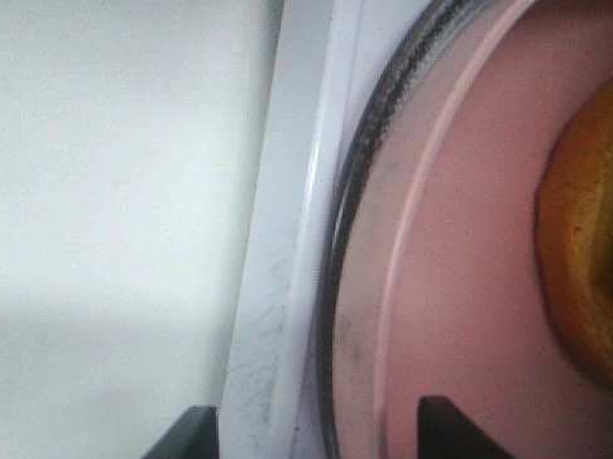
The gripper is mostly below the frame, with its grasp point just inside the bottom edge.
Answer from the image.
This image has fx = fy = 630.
The gripper is lined up with the pink plate at (464, 252) once it moves 46 millimetres to the right and 14 millimetres up.
The gap from the gripper tips to the burger at (597, 239) is around 108 millimetres.
The forward distance from the fingertips along the gripper's axis to the pink plate at (464, 252) is 74 millimetres.
